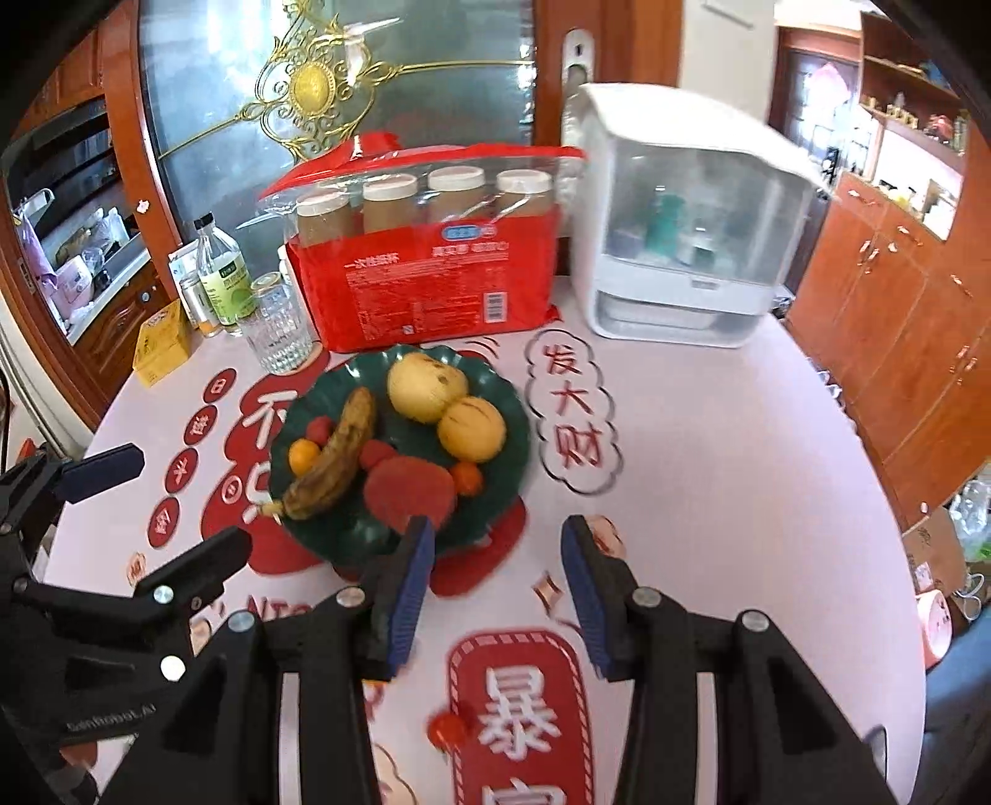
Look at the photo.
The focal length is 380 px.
| grip width for the round yellow fruit at x=472, y=426 | 0.05 m. |
| camera-to-round yellow fruit at x=472, y=426 distance | 0.29 m. |
| straight-line distance the round yellow fruit at x=472, y=426 to the plate at x=345, y=535 | 0.13 m. |
